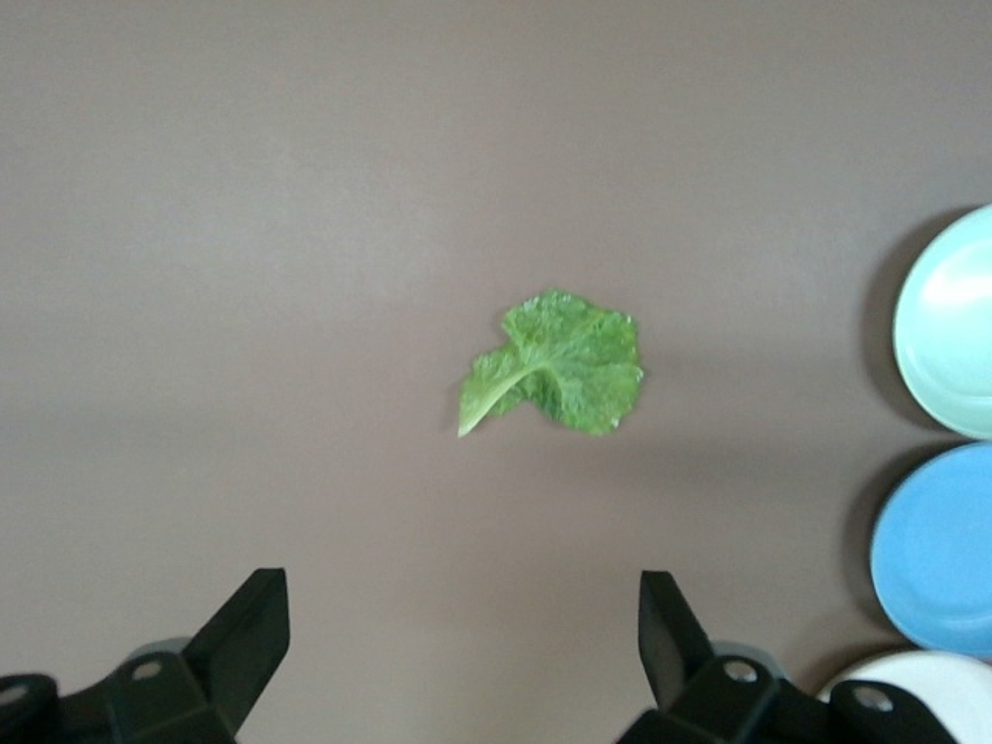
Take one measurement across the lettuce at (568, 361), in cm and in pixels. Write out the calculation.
Real size: about 14.4 cm
Endpoints: (474, 363), (640, 361)
Apparent size = sqrt((640 - 474)^2 + (363 - 361)^2) = 166 px
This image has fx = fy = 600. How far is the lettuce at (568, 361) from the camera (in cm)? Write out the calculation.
Distance from the camera = focal length * real size / apparent size = 600 * 14.4 / 166 = 52.0 cm
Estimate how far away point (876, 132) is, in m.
0.50
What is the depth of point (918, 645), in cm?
56.0
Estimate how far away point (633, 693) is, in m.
0.57
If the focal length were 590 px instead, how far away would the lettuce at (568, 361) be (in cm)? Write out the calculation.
Distance from the camera = focal length * real size / apparent size = 590 * 14.4 / 166 = 51.2 cm
